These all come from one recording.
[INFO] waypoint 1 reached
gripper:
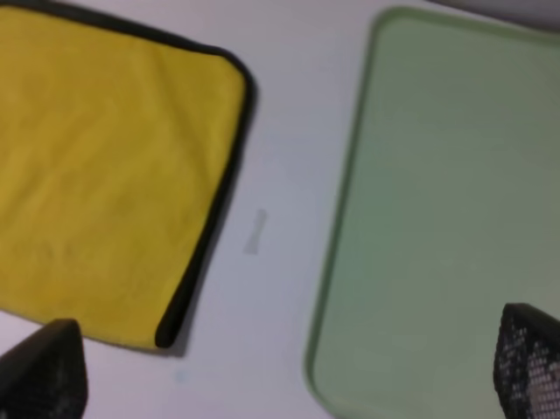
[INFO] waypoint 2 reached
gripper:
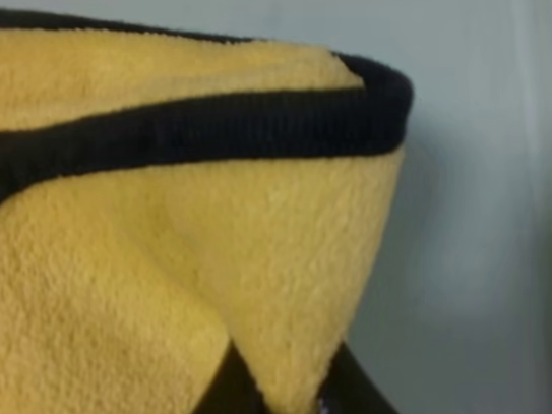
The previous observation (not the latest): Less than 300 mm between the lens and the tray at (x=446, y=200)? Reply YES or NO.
NO.
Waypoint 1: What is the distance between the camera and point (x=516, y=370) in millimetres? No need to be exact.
107 mm or so.
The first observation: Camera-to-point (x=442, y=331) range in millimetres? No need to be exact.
420 mm, roughly.
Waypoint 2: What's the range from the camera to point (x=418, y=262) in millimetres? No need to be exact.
Approximately 208 mm.
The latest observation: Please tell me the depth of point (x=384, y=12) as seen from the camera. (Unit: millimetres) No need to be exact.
Looks like 204 mm.
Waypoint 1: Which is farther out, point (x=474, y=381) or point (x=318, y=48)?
Point (x=318, y=48).
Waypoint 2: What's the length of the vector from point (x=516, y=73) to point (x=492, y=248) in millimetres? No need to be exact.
They're about 61 mm apart.
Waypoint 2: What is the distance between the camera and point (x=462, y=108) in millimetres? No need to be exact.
Maybe 212 mm.
